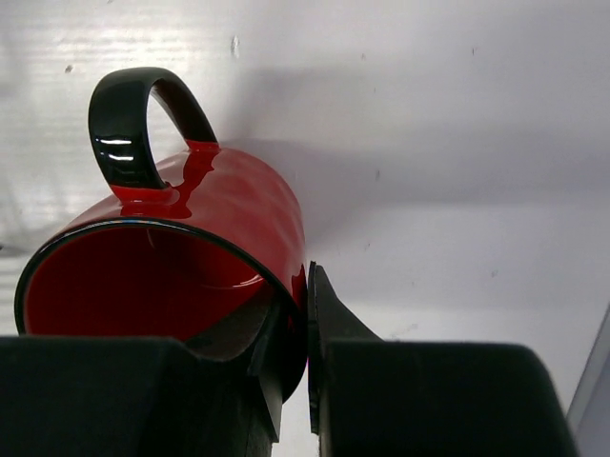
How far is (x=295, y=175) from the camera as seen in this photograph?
0.19 m

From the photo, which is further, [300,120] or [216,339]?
[300,120]

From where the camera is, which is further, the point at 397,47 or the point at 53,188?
the point at 53,188

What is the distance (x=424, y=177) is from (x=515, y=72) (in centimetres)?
6.2

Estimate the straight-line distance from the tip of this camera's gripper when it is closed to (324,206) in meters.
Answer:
0.06

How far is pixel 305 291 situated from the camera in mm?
123

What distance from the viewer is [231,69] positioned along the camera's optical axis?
171 millimetres

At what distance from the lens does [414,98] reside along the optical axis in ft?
0.58

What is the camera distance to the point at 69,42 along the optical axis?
166 millimetres

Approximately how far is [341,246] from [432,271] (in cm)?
5.5

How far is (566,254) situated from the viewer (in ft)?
0.69

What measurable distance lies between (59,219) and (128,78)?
5.37 inches

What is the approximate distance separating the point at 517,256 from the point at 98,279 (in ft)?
0.68

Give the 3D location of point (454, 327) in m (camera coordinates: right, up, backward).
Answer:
(0.087, -0.062, -0.229)

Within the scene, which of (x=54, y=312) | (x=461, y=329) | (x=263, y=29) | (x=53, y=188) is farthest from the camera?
(x=461, y=329)

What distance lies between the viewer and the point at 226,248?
10.2cm

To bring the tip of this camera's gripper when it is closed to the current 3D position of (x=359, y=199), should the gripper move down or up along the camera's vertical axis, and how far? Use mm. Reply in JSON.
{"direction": "up", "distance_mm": 33}

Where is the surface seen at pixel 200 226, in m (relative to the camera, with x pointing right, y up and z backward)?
(-0.030, 0.000, -0.101)

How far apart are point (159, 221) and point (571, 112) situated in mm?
191

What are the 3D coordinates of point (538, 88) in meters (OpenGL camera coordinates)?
(0.106, 0.065, -0.174)

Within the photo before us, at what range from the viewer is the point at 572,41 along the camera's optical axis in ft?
0.55

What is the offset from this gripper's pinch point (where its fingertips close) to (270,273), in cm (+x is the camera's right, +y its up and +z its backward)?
(-0.7, 0.5, 4.4)

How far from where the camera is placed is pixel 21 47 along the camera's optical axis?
0.548 ft

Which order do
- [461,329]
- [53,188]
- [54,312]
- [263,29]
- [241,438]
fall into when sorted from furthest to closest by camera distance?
[461,329] → [53,188] → [263,29] → [54,312] → [241,438]

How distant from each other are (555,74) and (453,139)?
0.173 feet

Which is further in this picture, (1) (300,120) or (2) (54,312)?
(1) (300,120)

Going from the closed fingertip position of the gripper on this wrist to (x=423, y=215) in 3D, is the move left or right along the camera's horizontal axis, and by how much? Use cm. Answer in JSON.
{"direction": "right", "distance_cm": 6.4}
